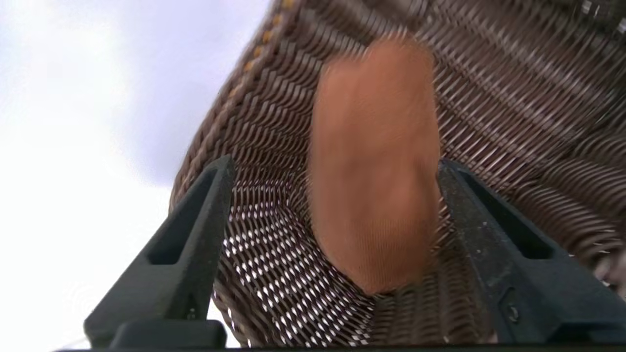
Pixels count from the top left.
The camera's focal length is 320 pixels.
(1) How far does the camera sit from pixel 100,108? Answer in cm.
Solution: 20.8 centimetres.
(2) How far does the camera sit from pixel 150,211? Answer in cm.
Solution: 28.9 centimetres.
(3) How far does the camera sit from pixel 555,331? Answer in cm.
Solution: 6.7 centimetres.
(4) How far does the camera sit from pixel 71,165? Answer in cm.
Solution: 22.5 centimetres.
